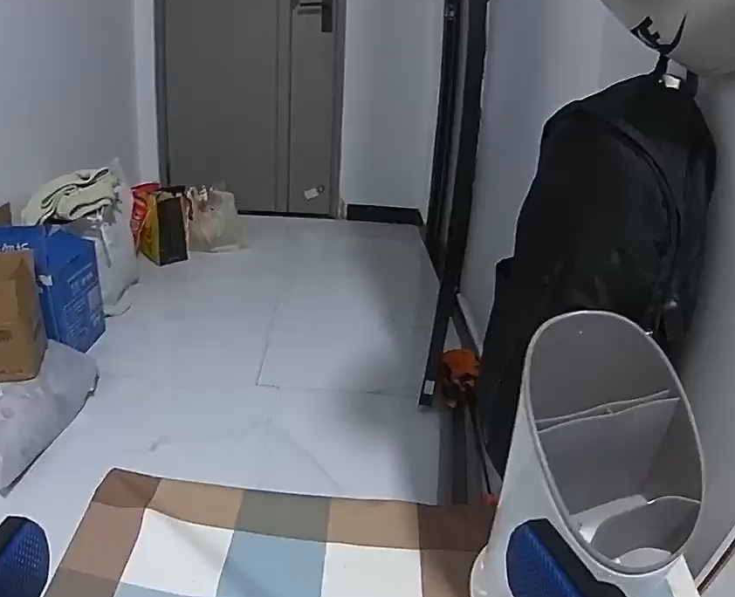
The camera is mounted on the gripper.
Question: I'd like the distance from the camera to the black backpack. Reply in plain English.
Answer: Roughly 44cm.

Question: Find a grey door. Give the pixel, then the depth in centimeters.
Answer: (250, 16), 214cm

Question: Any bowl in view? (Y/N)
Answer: N

